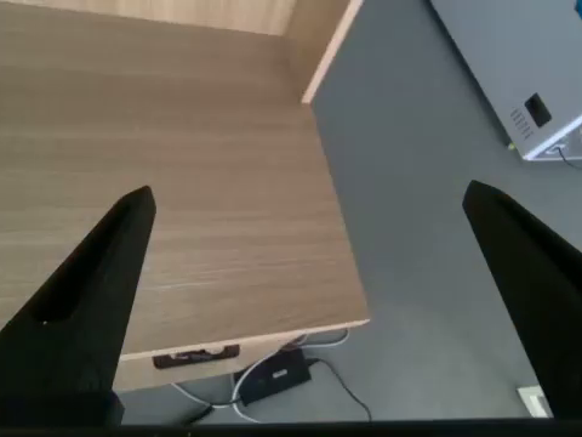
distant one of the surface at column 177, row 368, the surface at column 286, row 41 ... The surface at column 286, row 41.
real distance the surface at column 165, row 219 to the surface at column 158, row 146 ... 10 cm.
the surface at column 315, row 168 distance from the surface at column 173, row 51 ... 26 cm.
